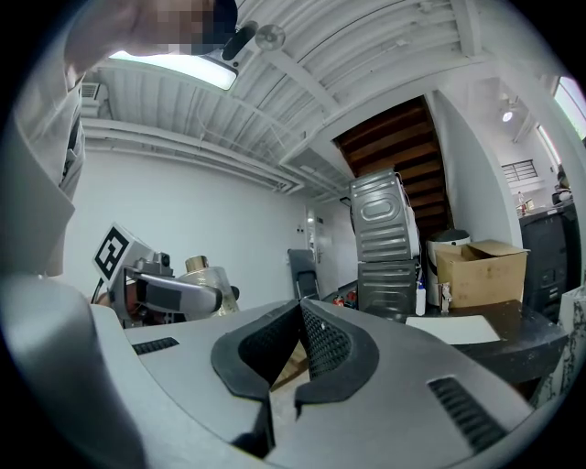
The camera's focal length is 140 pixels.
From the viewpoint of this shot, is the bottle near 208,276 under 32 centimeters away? Yes.
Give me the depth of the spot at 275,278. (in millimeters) 2125 millimeters from the camera.
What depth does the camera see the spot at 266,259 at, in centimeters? Looks like 210.2 centimeters.
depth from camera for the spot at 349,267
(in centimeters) It's 376.3 centimeters away.
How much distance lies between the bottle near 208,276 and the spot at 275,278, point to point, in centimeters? About 212.2 centimeters apart.
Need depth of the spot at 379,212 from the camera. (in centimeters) Roughly 109.7 centimeters from the viewpoint.
